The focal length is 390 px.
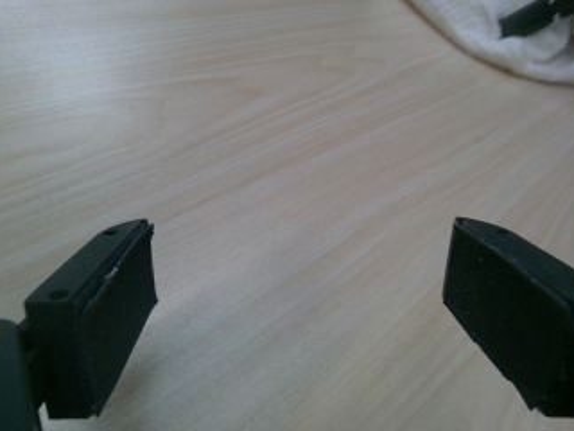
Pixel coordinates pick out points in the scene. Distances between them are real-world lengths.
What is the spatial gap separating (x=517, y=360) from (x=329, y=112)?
17.7 centimetres

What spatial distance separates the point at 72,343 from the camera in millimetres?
62

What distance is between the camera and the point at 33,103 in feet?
0.544

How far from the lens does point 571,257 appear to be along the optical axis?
8.56 inches

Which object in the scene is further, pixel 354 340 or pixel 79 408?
pixel 354 340

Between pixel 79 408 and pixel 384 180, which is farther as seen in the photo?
pixel 384 180

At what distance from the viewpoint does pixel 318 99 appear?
0.234m

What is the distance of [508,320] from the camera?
0.260ft

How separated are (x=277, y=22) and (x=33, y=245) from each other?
224 millimetres

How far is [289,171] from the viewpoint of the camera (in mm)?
191

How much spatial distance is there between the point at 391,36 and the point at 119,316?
317 millimetres

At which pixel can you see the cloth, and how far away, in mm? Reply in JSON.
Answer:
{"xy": [544, 54], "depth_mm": 353}

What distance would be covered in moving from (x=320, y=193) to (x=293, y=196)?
1.5 centimetres

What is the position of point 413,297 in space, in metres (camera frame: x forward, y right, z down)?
(0.169, 0.053, 0.035)

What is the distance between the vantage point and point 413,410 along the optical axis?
0.139 metres

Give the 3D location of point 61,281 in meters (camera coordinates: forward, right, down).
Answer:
(0.067, -0.040, 0.012)

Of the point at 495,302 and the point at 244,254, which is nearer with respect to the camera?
the point at 495,302

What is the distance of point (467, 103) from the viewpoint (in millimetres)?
288
